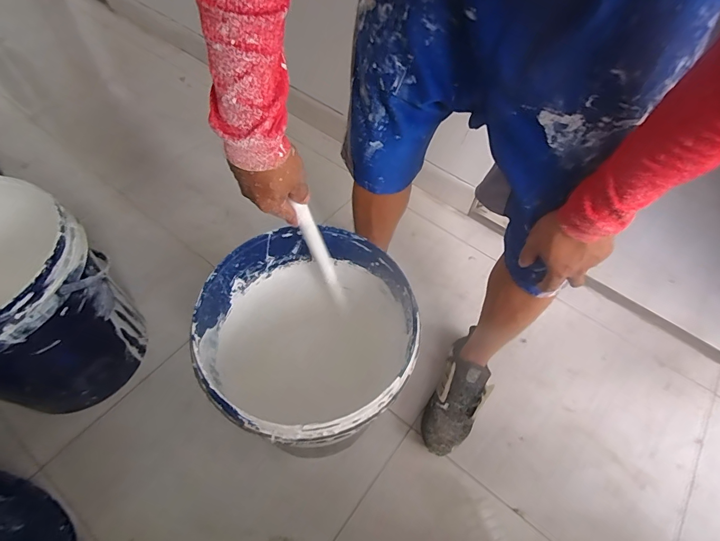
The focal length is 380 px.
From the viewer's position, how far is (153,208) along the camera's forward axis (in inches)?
42.42

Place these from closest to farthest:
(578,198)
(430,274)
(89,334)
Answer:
(578,198), (89,334), (430,274)

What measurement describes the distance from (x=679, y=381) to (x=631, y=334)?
0.14 metres

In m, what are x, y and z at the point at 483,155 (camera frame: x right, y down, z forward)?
(0.343, -0.321, 1.070)

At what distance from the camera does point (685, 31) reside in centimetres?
35.5

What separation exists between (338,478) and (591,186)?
0.66 m

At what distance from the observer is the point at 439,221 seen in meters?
1.12

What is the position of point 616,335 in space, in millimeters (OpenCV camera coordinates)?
(615, 155, 923)

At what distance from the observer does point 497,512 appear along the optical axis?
0.68m

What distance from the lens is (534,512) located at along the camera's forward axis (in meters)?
0.74

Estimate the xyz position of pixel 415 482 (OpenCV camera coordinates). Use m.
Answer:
(0.109, 0.414, 0.754)

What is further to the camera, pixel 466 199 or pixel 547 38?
pixel 466 199

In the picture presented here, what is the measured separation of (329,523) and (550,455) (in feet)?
1.54

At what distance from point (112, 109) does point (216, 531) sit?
159.8 centimetres

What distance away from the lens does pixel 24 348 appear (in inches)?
22.17

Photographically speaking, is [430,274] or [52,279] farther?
[430,274]

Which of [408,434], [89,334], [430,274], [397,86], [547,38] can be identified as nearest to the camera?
[547,38]

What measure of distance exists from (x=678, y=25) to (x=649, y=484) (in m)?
0.84

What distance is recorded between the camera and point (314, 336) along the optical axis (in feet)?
2.91

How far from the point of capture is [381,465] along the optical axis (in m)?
0.76

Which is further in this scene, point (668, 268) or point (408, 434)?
point (668, 268)

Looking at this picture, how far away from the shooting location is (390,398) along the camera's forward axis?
0.48m

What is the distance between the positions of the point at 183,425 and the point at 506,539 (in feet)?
2.10
